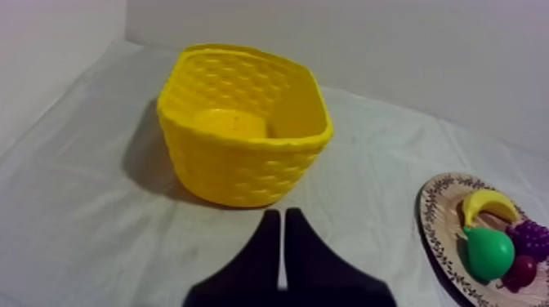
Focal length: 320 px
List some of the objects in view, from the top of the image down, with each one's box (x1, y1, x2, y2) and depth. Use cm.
- yellow plastic basket: [158, 44, 333, 207], 49.9 cm
- brown patterned plate: [419, 173, 549, 307], 46.8 cm
- yellow toy banana: [462, 189, 519, 227], 45.3 cm
- purple toy grape bunch: [506, 220, 549, 262], 38.1 cm
- green toy pear: [463, 227, 515, 282], 33.5 cm
- dark red toy cherry: [502, 255, 538, 291], 32.9 cm

